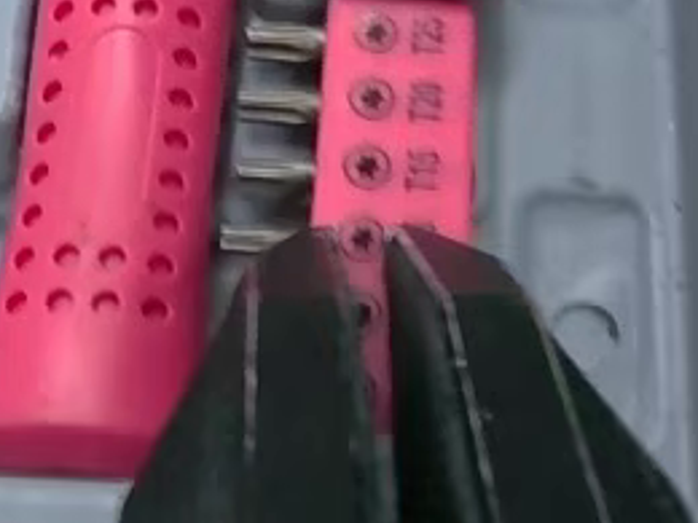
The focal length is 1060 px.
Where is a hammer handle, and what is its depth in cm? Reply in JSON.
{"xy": [119, 79], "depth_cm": 10.9}
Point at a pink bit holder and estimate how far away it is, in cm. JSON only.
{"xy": [387, 89], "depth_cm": 10.9}
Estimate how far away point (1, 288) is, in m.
0.10
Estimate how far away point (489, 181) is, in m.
0.12
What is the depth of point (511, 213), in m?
0.12
